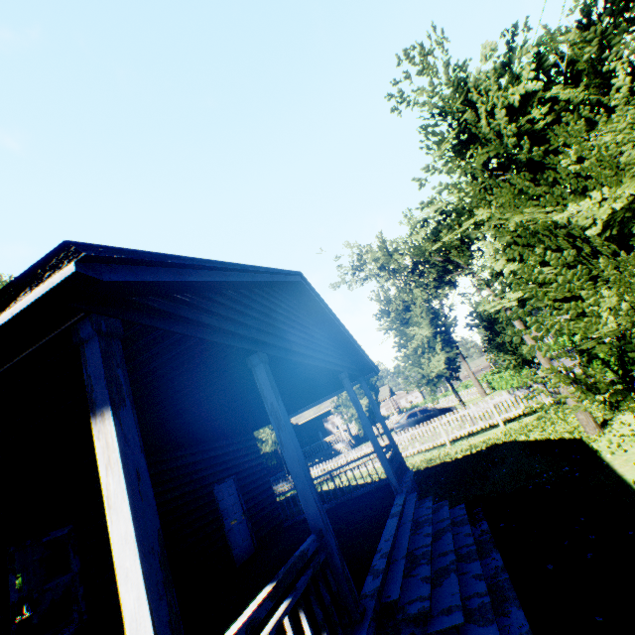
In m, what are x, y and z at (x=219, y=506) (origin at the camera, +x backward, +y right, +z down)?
(-9.37, -2.88, 5.58)

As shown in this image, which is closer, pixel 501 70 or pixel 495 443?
pixel 501 70

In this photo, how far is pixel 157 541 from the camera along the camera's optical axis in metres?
2.01

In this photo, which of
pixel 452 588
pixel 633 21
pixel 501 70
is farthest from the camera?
pixel 452 588

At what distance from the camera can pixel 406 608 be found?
13.0ft

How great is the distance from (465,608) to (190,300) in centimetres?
528

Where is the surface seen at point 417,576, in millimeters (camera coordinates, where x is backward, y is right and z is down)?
(-4551, 1429, 3719)

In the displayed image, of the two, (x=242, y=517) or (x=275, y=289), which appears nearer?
(x=275, y=289)

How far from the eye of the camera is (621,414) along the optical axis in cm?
974

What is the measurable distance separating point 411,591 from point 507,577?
1.59m

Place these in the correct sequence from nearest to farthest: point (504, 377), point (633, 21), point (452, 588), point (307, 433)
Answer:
1. point (633, 21)
2. point (452, 588)
3. point (504, 377)
4. point (307, 433)

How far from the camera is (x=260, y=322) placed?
17.8 feet

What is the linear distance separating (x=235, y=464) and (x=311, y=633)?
8659mm

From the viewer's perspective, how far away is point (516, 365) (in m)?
17.3

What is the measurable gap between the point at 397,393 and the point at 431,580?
70984 millimetres

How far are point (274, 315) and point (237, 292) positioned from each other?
4.00ft

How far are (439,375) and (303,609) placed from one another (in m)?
16.3

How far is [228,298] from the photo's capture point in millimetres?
4785

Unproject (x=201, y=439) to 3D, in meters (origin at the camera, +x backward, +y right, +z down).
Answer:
(-9.20, -3.35, 3.52)

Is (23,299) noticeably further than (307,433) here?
No

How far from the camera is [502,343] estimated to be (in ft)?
59.6

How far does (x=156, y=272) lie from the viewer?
8.31 ft

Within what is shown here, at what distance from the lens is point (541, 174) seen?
357 centimetres
